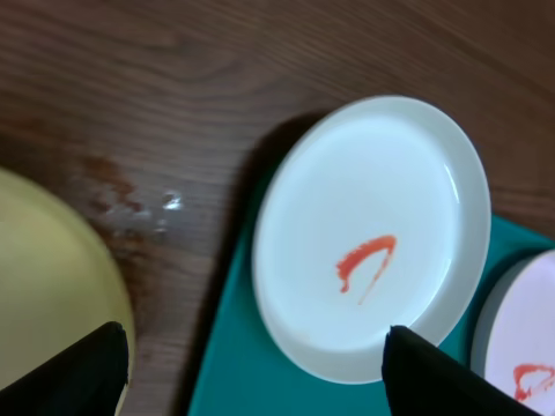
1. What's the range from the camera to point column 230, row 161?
Maybe 232 millimeters.
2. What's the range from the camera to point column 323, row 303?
Maybe 253 millimeters.
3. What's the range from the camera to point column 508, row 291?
Maybe 323 millimeters.
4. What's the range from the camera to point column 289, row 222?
Maybe 232 millimeters.
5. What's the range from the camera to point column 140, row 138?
Maybe 207 millimeters.
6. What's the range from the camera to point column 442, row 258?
Maybe 294 millimeters.
